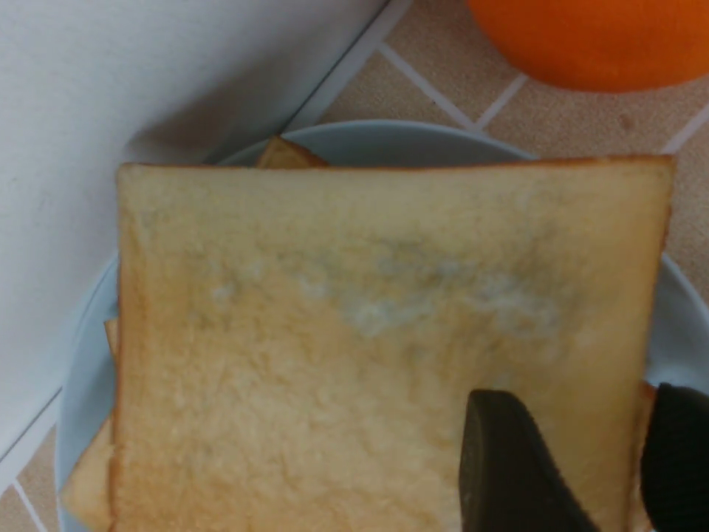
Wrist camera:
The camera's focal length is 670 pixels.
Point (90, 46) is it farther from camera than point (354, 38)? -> No
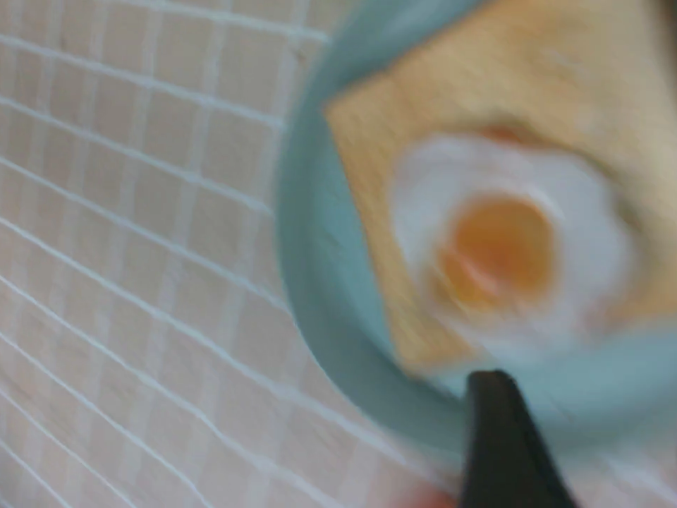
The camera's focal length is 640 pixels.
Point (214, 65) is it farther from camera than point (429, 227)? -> Yes
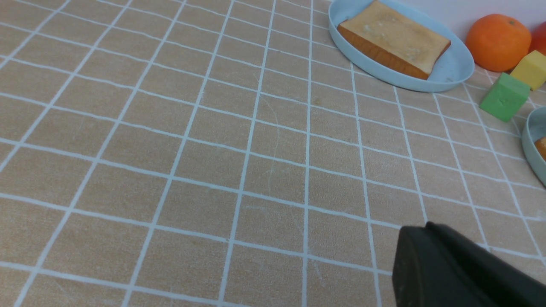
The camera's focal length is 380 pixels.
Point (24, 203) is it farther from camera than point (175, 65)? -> No
